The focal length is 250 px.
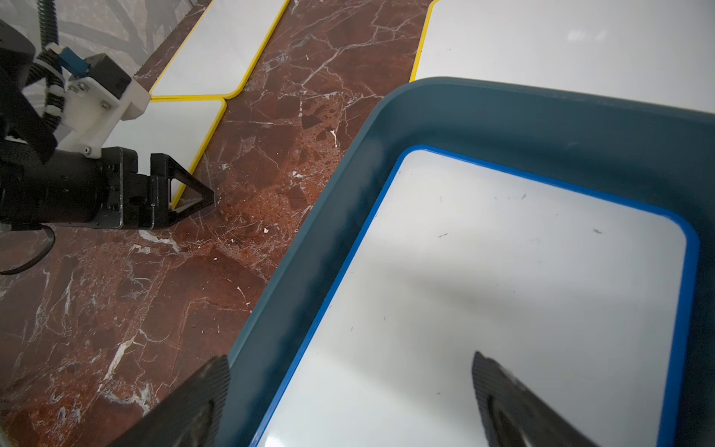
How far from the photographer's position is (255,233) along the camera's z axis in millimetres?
282

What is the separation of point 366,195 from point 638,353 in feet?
0.66

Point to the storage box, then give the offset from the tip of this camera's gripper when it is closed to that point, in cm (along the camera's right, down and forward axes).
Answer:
(502,116), offset (12.1, -13.1, 10.5)

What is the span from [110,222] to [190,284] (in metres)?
0.09

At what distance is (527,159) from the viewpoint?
0.21 m

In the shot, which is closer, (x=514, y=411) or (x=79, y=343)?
(x=514, y=411)

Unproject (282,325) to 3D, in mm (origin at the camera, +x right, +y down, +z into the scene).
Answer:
(-49, 70, 188)

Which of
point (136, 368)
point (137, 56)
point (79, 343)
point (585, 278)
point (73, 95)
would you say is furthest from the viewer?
point (137, 56)

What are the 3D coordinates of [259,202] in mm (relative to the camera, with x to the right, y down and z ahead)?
(-106, -25, 298)

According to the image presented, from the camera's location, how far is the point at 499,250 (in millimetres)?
192

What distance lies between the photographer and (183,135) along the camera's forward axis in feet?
1.26

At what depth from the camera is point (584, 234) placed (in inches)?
7.17

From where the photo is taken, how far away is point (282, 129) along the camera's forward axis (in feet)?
1.11

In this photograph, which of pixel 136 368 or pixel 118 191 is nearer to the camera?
pixel 118 191

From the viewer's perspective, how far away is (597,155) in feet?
0.60

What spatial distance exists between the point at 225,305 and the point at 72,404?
18.3 centimetres

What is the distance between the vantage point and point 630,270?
0.17 meters

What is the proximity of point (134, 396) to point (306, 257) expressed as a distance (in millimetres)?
226

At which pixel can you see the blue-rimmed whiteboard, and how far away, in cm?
(502, 290), 18.1 cm
